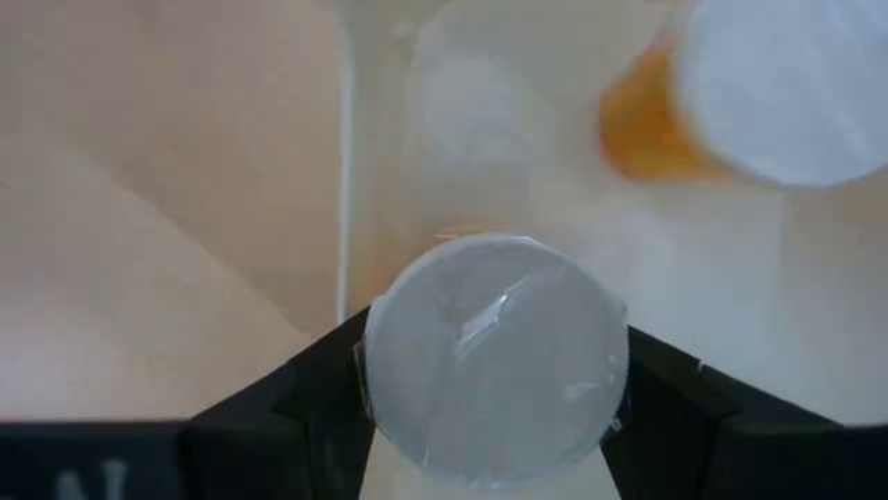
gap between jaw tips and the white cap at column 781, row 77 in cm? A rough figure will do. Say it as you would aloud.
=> Eight centimetres
